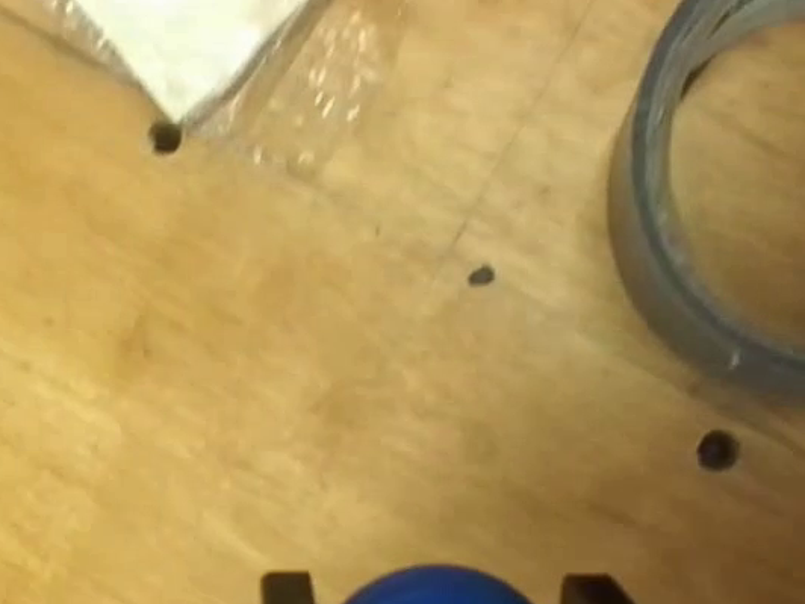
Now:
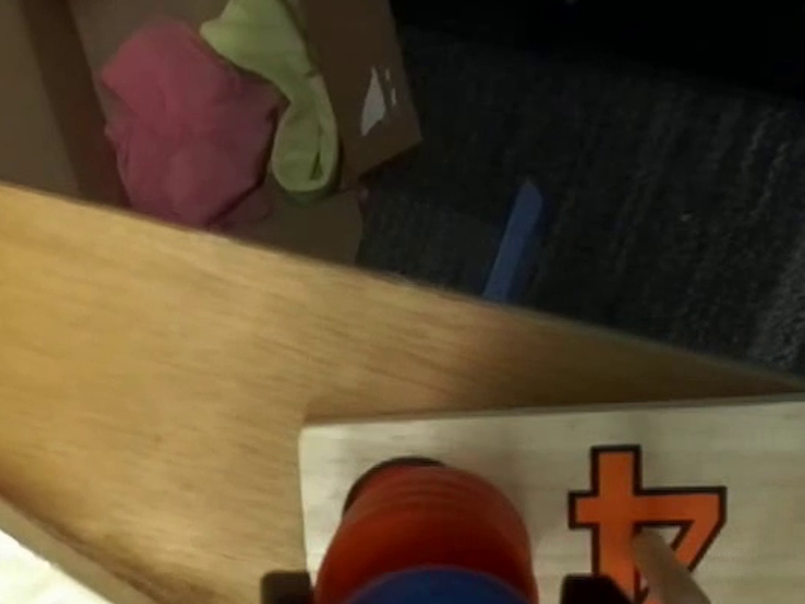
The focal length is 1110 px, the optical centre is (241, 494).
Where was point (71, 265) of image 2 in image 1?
out of view
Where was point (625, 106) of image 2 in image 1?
hidden
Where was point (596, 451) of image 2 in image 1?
out of view
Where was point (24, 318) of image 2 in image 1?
out of view
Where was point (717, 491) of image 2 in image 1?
out of view
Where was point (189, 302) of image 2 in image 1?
out of view
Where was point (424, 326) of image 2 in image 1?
out of view
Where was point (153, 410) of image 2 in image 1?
out of view
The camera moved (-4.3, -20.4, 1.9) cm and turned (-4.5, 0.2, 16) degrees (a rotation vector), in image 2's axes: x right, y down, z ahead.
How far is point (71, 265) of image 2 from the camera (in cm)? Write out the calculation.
Same point in image 1: out of view, so can't triangulate
Depth: about 23.5 cm
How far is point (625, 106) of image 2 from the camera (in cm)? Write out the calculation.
Same point in image 1: hidden, so can't triangulate
Depth: about 99.6 cm
